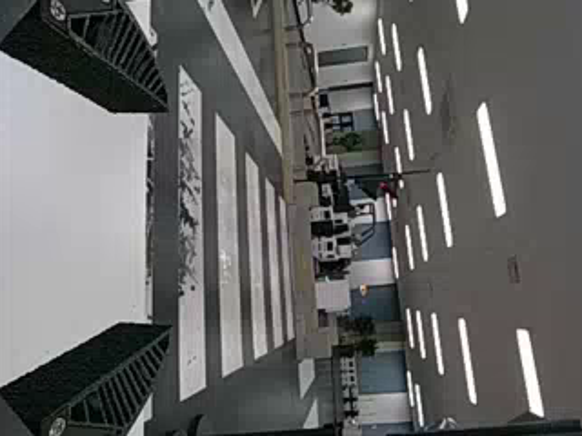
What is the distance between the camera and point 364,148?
About 15.00 m.
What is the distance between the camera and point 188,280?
About 2.69 m.
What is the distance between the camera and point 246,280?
About 4.01 m.
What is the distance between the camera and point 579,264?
About 2.70 m.
